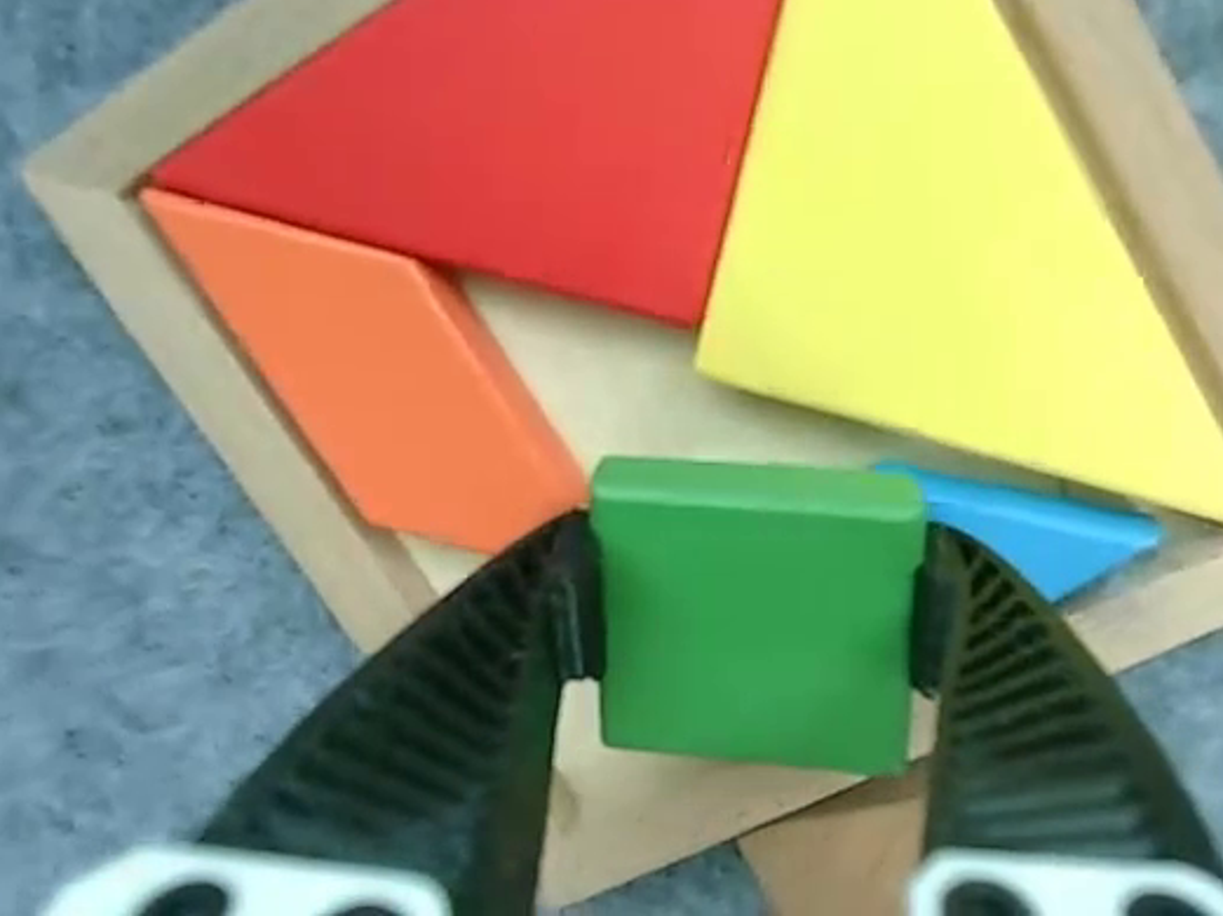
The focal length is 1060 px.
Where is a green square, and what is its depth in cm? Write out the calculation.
Position in the image: (757, 581)
Edge pixels: (606, 606), (910, 625)
Size in pixels = √((910 - 606)² + (625 - 606)²) = 305 px
Real size ≈ 3.4 cm
Depth = focal length × real size / size in pixels = 1060 × 3.4 / 305 = 11.8 cm
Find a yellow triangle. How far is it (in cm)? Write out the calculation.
Position in the image: (930, 275)
Edge pixels: (700, 341), (1071, 144)
Size in pixels = √((1071 - 700)² + (341 - 144)²) = 420 px
Real size ≈ 4.6 cm
Depth = focal length × real size / size in pixels = 1060 × 4.6 / 420 = 11.6 cm
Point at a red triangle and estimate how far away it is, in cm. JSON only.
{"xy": [534, 118], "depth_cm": 12.0}
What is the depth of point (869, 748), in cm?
12.1
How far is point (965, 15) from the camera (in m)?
0.112
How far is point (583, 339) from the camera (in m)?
0.133
